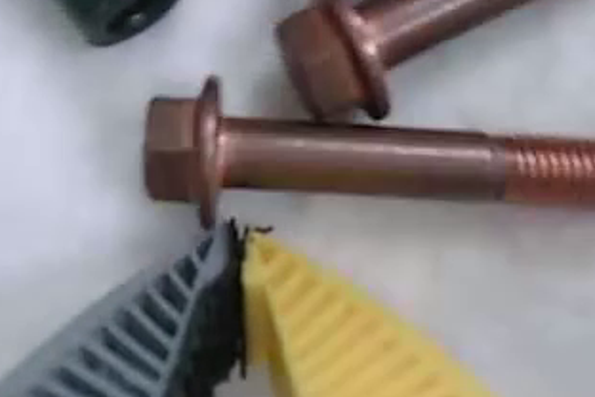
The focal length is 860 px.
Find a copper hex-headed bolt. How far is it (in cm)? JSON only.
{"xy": [201, 149], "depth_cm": 14.1}
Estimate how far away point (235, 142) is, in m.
0.15
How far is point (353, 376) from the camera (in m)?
0.10
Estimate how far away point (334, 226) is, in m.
0.16
